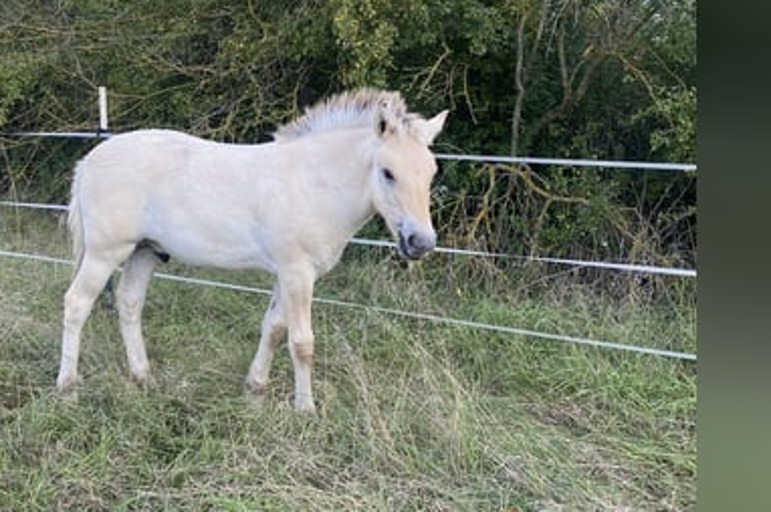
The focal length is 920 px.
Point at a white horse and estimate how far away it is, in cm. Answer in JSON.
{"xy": [245, 218], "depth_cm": 298.1}
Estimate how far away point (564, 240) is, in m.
3.985
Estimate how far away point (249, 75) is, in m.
4.382
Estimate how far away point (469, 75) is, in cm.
426.5
